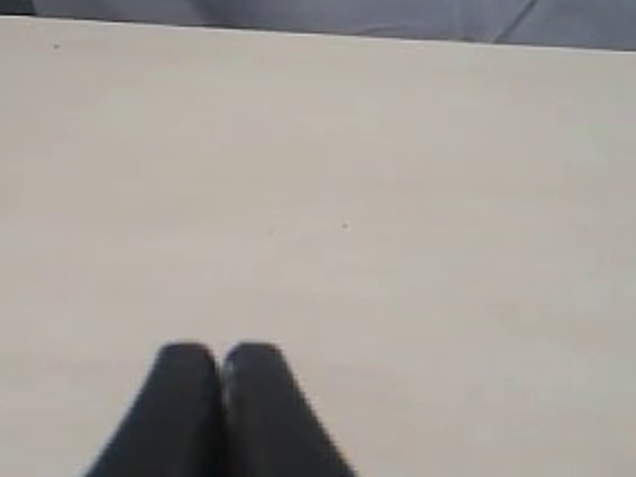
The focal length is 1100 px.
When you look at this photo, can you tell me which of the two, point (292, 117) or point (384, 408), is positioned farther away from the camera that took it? point (292, 117)
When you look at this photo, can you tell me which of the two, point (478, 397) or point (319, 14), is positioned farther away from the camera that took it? point (319, 14)
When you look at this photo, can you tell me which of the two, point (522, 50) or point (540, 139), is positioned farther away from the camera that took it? point (522, 50)
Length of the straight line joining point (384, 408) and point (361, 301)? 2.5 inches
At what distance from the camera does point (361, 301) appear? 18.4 inches
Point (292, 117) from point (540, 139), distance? 5.2 inches
